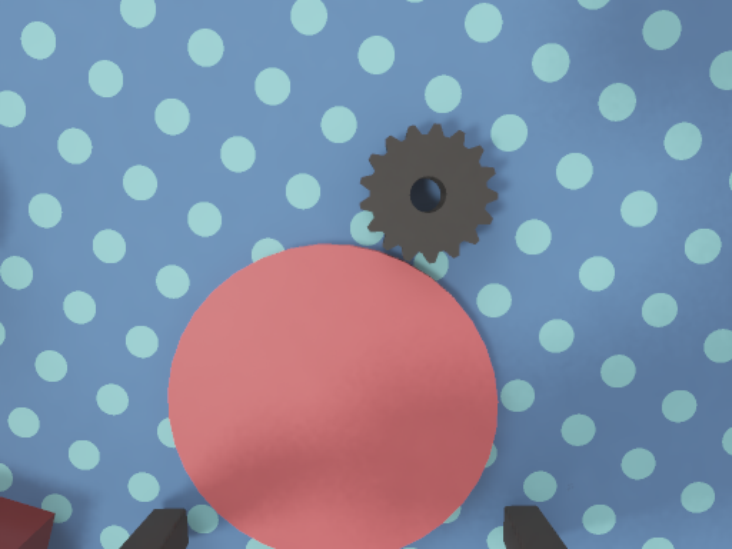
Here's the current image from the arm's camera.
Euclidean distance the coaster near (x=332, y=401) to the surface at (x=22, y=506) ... 99 millimetres
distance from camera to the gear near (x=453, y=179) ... 120 millimetres
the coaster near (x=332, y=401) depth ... 139 millimetres
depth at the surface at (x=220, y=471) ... 143 millimetres
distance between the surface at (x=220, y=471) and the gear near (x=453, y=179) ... 102 millimetres
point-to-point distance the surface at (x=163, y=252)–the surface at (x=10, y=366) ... 57 millimetres
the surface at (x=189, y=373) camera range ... 139 millimetres
